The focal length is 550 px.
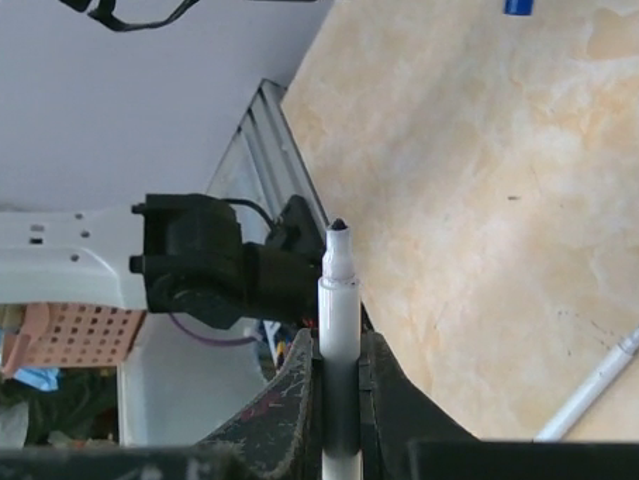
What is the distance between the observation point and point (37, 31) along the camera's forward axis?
0.588 meters

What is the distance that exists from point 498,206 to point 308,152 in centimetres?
26.3

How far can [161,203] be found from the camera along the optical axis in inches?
16.04

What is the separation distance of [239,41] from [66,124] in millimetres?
221

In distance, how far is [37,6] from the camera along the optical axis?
0.573 m

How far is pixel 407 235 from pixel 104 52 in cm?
41.9

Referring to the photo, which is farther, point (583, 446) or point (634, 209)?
point (634, 209)

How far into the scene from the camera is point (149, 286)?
38.3cm

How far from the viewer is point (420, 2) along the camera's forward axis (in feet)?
1.451

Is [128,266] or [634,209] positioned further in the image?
[128,266]

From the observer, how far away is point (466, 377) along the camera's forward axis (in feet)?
1.055

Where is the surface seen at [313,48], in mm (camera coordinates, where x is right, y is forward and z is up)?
(-6, 591, 201)

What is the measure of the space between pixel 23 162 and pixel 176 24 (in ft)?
0.818

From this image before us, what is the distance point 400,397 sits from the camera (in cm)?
9.5

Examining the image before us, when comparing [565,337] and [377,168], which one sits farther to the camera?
[377,168]

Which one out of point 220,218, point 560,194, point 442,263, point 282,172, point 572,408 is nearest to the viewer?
point 572,408

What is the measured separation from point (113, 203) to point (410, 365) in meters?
0.527

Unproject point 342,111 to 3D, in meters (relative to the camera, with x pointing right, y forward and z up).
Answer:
(0.022, 0.513, 0.117)

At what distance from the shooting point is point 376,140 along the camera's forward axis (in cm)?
45.5

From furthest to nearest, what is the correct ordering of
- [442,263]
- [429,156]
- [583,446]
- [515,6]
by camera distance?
[429,156], [442,263], [515,6], [583,446]

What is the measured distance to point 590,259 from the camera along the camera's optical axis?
268 millimetres

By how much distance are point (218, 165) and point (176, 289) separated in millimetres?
394

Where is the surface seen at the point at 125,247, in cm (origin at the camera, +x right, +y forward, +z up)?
(-13.1, 38.7, -0.5)
